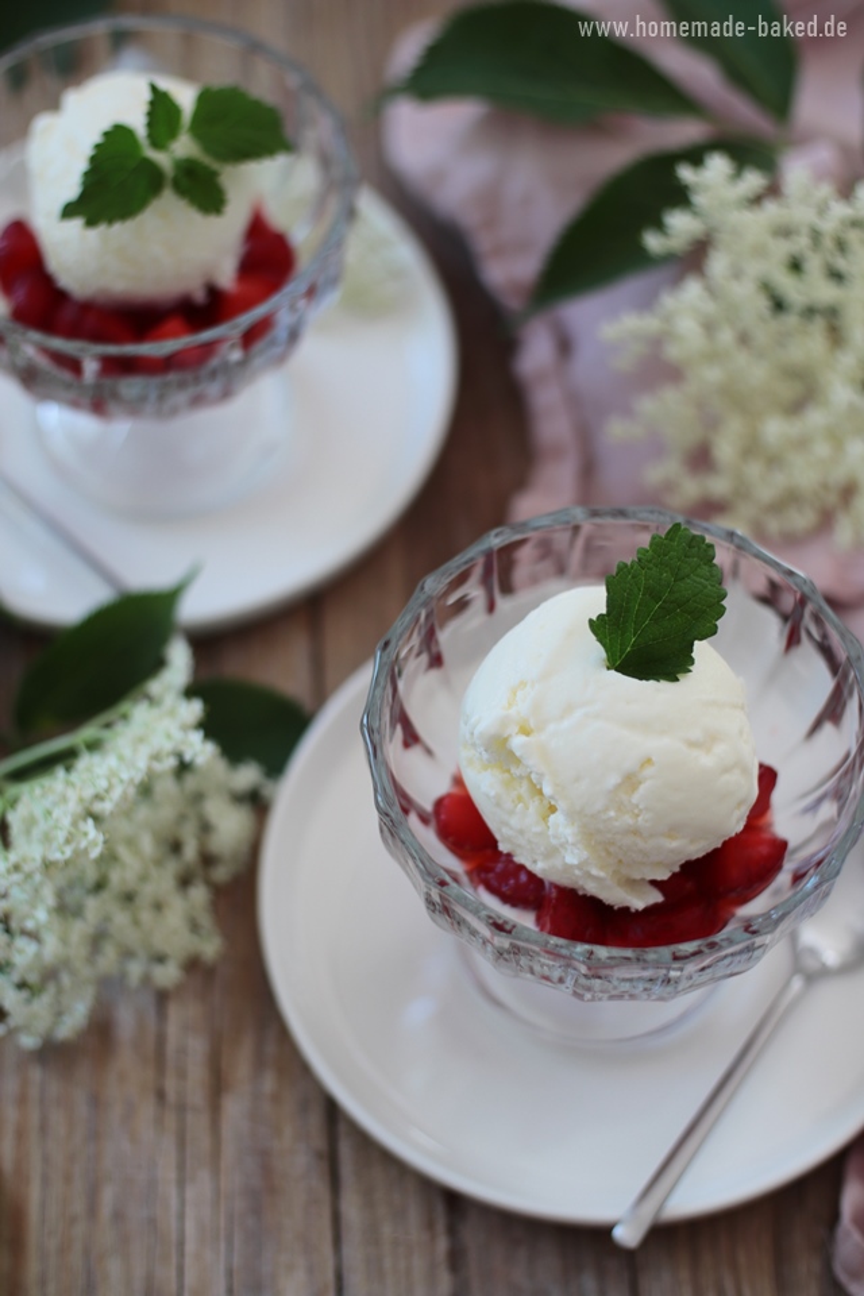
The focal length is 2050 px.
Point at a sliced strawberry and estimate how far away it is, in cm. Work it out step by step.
Pixel: (743, 866)
Edges: (704, 891), (782, 839)
Span in the image = sqrt((782 - 704)^2 + (891 - 839)^2) = 94 px
Physical span: about 1.7 cm
Distance from the camera = focal length * physical span / span in the image = 2050 * 1.7 / 94 = 37.1 cm
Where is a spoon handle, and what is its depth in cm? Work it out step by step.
Pixel: (704, 1122)
Edges: (620, 1244), (801, 974)
Span in the image = sqrt((801 - 620)^2 + (1244 - 974)^2) = 325 px
Physical span: about 6.0 cm
Distance from the camera = focal length * physical span / span in the image = 2050 * 6.0 / 325 = 37.8 cm
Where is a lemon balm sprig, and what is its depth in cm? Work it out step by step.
Pixel: (172, 154)
Edges: (61, 213), (274, 111)
Span in the image = sqrt((274 - 61)^2 + (213 - 111)^2) = 236 px
Physical span: about 4.8 cm
Distance from the camera = focal length * physical span / span in the image = 2050 * 4.8 / 236 = 41.7 cm
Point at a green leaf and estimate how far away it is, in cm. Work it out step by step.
Pixel: (627, 220)
Edges: (527, 309), (735, 139)
Span in the image = sqrt((735 - 527)^2 + (309 - 139)^2) = 269 px
Physical span: about 6.1 cm
Distance from the camera = focal length * physical span / span in the image = 2050 * 6.1 / 269 = 46.5 cm
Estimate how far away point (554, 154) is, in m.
0.487
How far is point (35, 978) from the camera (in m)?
0.379
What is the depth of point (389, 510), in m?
0.468
